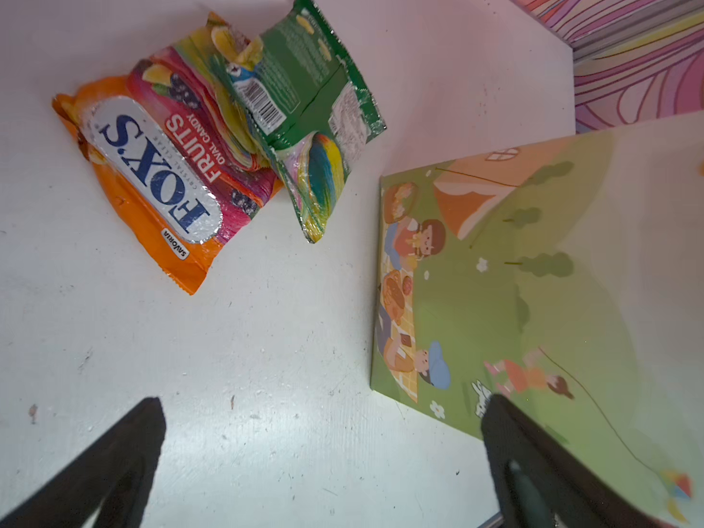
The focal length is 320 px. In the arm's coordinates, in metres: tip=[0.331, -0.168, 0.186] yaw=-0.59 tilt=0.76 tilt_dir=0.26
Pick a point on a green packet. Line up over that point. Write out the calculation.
Green packet: at (297, 82)
Where the gripper would land: (190, 327)
Offset right in the image ~ 0.057 m
Offset up in the image ~ 0.165 m
Image right, in the arm's axes = (cos(yaw), sin(yaw)) = (cos(-0.59), sin(-0.59)) = (0.831, -0.556)
Image up, in the arm's axes = (-sin(yaw), cos(yaw)) = (0.556, 0.831)
Move = offset right * image right + offset up * image up = 0.057 * (0.831, -0.556) + 0.165 * (0.556, 0.831) = (0.139, 0.105) m
Goal = tip + move = (0.331, -0.168) + (0.139, 0.105) = (0.470, -0.063) m
Distance to move = sqrt(0.139**2 + 0.105**2) = 0.174 m
Lined up before the move (within 0.02 m)? 0.174 >= 0.02, so no
